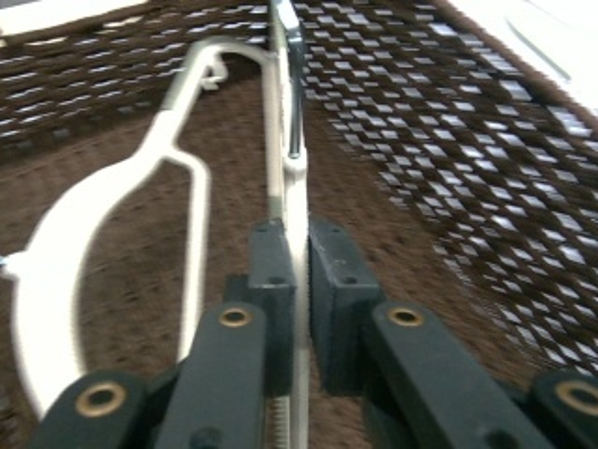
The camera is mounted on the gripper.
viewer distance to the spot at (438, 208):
24.9 centimetres
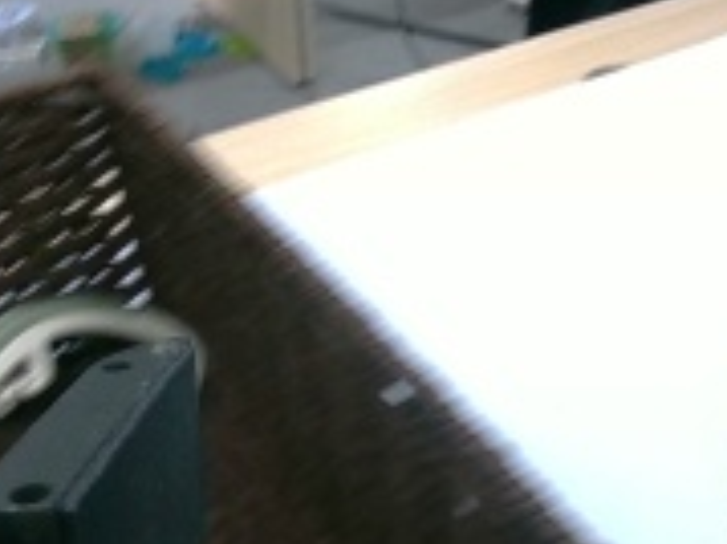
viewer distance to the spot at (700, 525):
29.4 centimetres
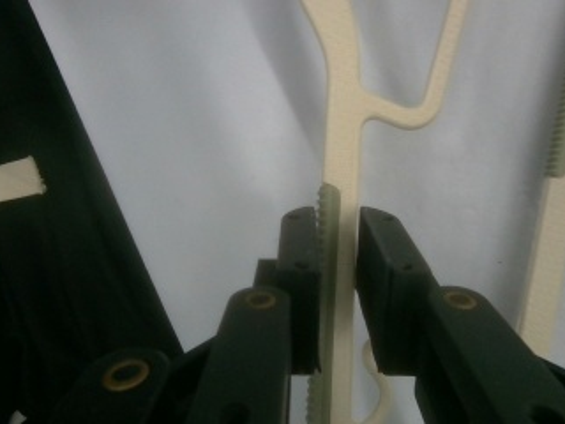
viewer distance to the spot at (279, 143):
15.0 centimetres
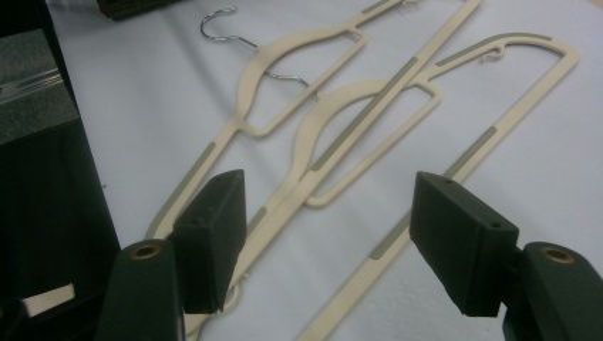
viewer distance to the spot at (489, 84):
27.2 centimetres
